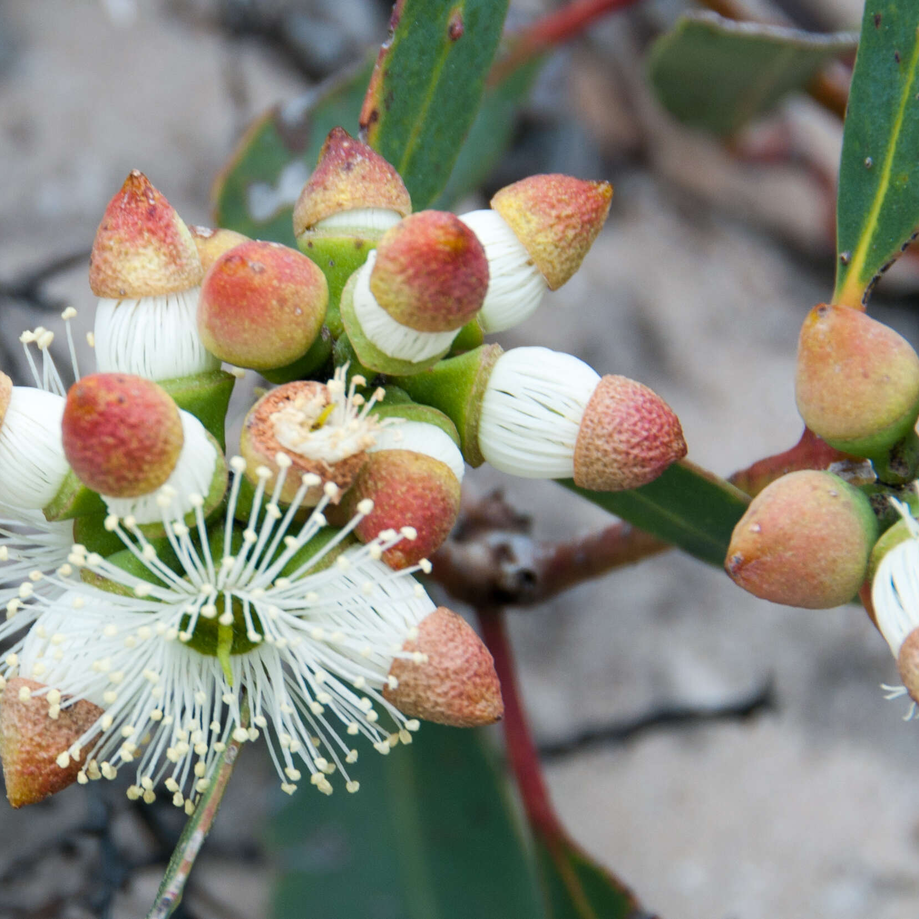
What's the actual width across the flower bud near (574, 422), in meters? About 0.007 m across.
What is the distance between the camera and the bud cap near (142, 245), in meters? Its depth is about 0.092 m.
Guess how far the flower bud near (574, 422) is from the lens. In meters, please. Its depth is about 0.093 m.
Camera distance of the cluster of buds on stem near (307, 499), in meters? The cluster of buds on stem near (307, 499) sits about 0.090 m away.
